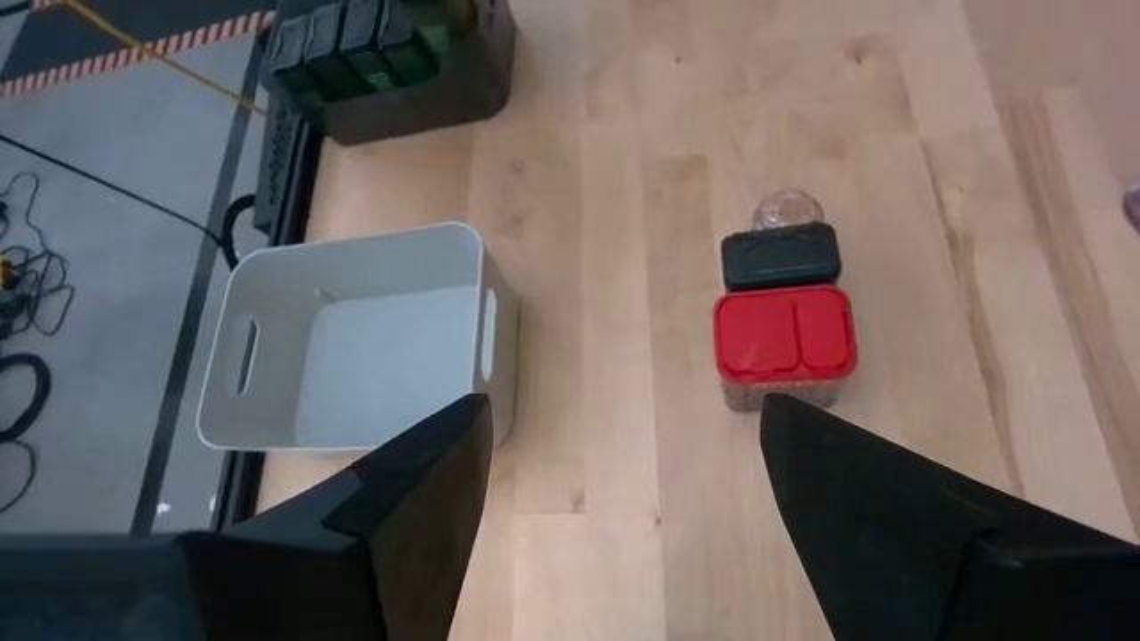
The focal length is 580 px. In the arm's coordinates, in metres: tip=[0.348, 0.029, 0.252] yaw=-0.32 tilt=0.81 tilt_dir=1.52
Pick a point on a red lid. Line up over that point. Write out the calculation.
Red lid: at (786, 328)
Going straight down, the gripper lands at: (712, 531)
Offset right in the picture ≈ 0.049 m
Offset up in the picture ≈ 0.087 m
Picture right, in the arm's axes = (cos(yaw), sin(yaw)) = (cos(-0.32), sin(-0.32)) = (0.949, -0.315)
Picture up, in the arm's axes = (-sin(yaw), cos(yaw)) = (0.315, 0.949)
Move = offset right · picture right + offset up · picture up = 0.049 · (0.949, -0.315) + 0.087 · (0.315, 0.949) = (0.074, 0.067) m
Goal = tip + move = (0.348, 0.029) + (0.074, 0.067) = (0.422, 0.096) m
Distance to move = √(0.074² + 0.067²) = 0.100 m
Lined up to begin with (within 0.02 m)? 0.100 ≥ 0.02, so no
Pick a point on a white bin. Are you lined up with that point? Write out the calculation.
White bin: at (369, 321)
Going straight down, the gripper lands at: (712, 531)
Offset right in the picture ≈ -0.246 m
Offset up in the picture ≈ 0.160 m
Picture right, in the arm's axes = (cos(yaw), sin(yaw)) = (cos(-0.32), sin(-0.32)) = (0.949, -0.315)
Picture up, in the arm's axes = (-sin(yaw), cos(yaw)) = (0.315, 0.949)
Move = offset right · picture right + offset up · picture up = -0.246 · (0.949, -0.315) + 0.160 · (0.315, 0.949) = (-0.183, 0.229) m
Goal = tip + move = (0.348, 0.029) + (-0.183, 0.229) = (0.165, 0.258) m
Distance to move = √((-0.183)² + 0.229²) = 0.293 m
Lined up (within 0.02 m)? 0.293 ≥ 0.02, so no
